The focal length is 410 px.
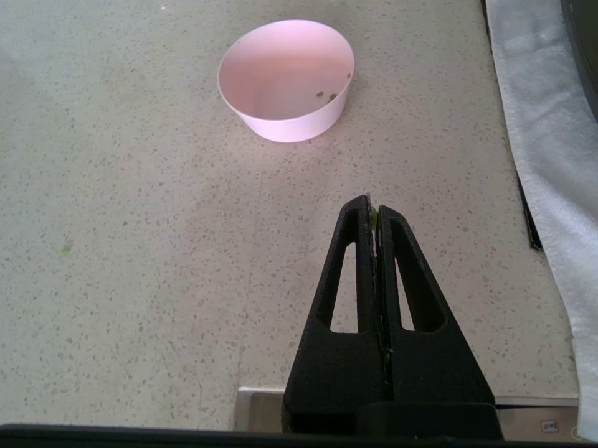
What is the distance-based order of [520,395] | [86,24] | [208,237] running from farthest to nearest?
[86,24]
[208,237]
[520,395]

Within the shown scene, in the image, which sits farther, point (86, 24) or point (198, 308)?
point (86, 24)

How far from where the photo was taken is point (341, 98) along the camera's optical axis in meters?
0.337

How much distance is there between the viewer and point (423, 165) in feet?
1.101

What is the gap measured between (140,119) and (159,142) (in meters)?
0.040

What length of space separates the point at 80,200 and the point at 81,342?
0.432ft

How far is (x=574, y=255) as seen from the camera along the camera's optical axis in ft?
0.902

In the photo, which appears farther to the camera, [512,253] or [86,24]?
[86,24]

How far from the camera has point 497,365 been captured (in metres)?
0.256

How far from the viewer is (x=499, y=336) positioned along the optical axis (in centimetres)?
26.4

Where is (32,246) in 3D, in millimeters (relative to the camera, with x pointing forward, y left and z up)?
(369, 232, -20)

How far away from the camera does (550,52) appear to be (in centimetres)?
35.3

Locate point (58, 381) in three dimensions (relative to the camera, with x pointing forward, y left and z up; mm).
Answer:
(310, 177, -117)

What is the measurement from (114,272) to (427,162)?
0.275 meters

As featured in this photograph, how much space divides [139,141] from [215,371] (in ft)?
0.768

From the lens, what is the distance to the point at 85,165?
15.72 inches

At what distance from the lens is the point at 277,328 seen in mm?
296

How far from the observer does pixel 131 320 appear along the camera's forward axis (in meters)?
0.321

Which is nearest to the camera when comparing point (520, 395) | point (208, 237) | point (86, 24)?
point (520, 395)

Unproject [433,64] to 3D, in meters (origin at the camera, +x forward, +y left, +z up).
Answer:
(0.385, -0.131, 0.155)

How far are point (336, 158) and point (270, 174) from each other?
60 mm

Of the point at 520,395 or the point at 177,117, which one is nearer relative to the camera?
the point at 520,395

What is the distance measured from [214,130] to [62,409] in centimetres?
25.7
